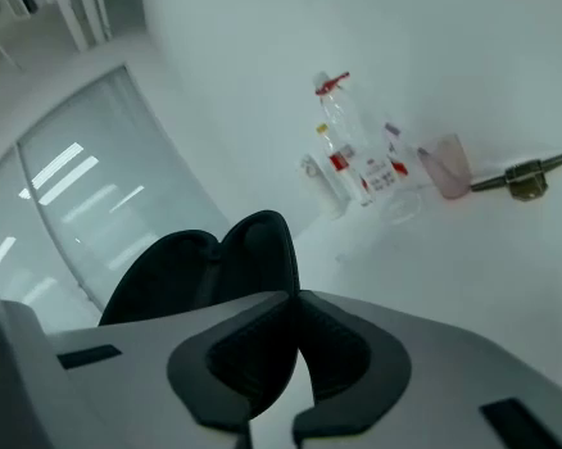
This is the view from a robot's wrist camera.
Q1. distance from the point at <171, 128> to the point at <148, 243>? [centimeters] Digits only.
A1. 81.6

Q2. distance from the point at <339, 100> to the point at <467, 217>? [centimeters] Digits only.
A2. 29.7

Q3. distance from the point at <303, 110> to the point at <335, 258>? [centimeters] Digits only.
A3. 40.3

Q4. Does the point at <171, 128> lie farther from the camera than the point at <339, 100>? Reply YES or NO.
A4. YES.

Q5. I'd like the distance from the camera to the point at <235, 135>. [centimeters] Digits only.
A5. 92.3

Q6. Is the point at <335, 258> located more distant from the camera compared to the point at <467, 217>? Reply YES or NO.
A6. YES.

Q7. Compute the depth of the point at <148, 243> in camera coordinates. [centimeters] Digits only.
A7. 120.2

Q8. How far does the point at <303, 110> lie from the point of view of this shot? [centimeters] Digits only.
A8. 48.2

